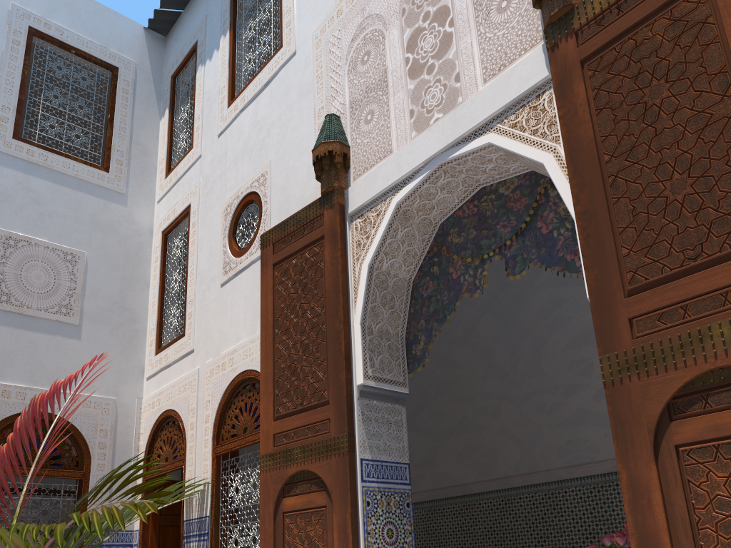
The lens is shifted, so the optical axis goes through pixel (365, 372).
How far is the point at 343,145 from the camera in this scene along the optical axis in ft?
9.41

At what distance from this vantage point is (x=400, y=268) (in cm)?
274

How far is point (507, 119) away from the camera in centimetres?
217

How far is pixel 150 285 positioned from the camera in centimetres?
461

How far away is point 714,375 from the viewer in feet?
4.84

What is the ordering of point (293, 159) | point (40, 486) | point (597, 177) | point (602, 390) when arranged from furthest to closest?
point (40, 486) → point (602, 390) → point (293, 159) → point (597, 177)

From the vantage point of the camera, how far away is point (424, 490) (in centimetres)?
533

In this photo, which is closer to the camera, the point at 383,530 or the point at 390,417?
the point at 383,530

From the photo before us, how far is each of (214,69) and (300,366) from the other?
2.73 m

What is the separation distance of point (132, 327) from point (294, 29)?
2.24 m

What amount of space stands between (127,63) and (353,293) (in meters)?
3.63

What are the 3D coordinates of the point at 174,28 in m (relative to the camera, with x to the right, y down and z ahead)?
(-1.58, -2.85, 5.18)

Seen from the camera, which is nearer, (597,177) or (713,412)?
(713,412)

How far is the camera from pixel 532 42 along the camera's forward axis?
2.15 meters

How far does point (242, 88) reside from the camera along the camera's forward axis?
3985 millimetres

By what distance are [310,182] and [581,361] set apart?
236 cm

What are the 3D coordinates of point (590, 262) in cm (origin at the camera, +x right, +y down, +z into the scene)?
(63, -31, 176)

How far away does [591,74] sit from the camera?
1.87 metres

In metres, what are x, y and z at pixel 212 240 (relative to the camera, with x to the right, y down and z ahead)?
(-0.96, -0.83, 3.91)

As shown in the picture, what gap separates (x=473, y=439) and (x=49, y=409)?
3.07 m

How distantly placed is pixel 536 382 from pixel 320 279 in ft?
7.98

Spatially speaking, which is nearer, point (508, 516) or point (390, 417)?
point (390, 417)

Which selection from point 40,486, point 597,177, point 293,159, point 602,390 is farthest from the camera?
point 40,486
